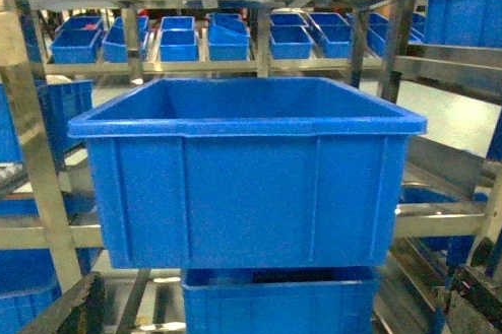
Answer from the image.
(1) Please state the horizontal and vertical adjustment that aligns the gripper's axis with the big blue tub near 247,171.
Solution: It's 0.005 m to the left and 0.118 m down in the gripper's frame.
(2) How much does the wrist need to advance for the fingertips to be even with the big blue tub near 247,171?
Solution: 0.291 m ahead.
